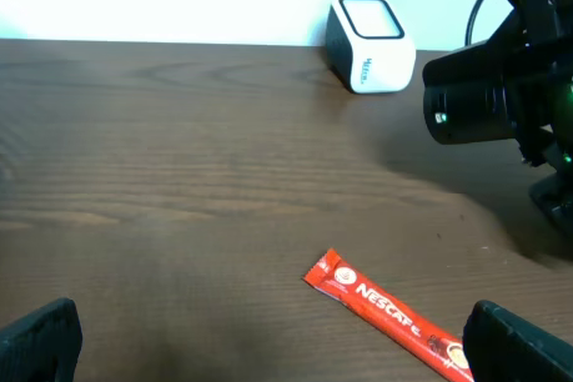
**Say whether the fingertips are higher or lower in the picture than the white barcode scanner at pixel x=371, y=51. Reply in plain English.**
The fingertips are lower in the picture.

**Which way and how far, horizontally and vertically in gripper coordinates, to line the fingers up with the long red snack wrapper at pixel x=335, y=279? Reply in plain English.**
To line the gripper up with the long red snack wrapper at pixel x=335, y=279 in its own frame, it should move 5 centimetres to the right and 11 centimetres down.

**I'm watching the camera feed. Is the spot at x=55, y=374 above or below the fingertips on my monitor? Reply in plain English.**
In the image, the spot at x=55, y=374 is below the fingertips.

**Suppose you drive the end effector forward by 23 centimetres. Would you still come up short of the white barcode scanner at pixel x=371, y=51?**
Yes

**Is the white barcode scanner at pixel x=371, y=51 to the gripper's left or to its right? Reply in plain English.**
It's right for the white barcode scanner at pixel x=371, y=51.

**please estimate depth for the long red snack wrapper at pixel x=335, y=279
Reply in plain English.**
Depth: 28 centimetres.

